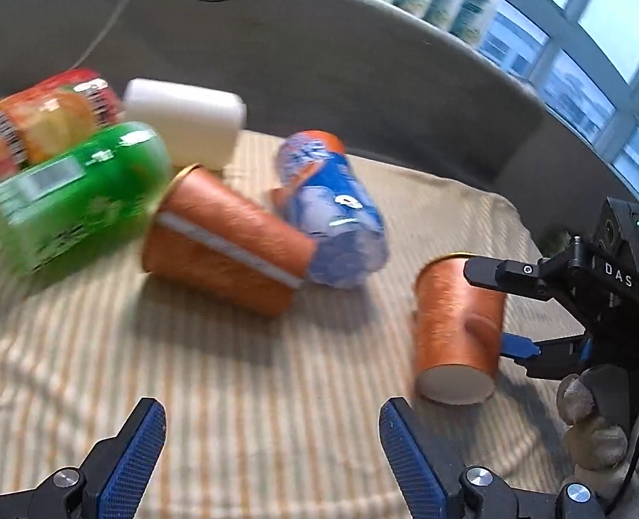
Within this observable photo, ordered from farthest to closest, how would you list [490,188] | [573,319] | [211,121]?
1. [490,188]
2. [573,319]
3. [211,121]

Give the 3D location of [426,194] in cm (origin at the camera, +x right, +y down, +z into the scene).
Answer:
(13.4, -8.2, 44.6)

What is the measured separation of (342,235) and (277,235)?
0.156ft

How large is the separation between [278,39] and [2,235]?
1.163ft

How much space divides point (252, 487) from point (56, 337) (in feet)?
0.425

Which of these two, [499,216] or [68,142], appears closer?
[68,142]

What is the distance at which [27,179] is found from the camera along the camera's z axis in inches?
6.00

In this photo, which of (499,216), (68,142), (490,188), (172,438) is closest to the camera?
(172,438)

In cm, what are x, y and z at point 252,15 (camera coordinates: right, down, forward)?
(-6.5, -28.0, 35.0)

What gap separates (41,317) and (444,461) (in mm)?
203

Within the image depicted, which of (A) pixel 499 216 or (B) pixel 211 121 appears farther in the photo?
(A) pixel 499 216

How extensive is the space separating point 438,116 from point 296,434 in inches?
18.68

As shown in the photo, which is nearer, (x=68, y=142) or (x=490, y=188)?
(x=68, y=142)

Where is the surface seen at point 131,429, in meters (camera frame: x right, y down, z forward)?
(-0.050, 0.045, 0.082)

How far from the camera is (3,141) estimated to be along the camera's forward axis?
16.1 cm

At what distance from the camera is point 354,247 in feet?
0.778

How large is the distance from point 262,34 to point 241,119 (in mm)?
170

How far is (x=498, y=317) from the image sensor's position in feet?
0.690

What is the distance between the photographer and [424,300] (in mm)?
235

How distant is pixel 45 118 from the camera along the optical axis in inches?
7.20

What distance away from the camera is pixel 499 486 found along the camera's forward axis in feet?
0.216

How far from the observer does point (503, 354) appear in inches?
10.00

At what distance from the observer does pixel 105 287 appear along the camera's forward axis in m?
0.193
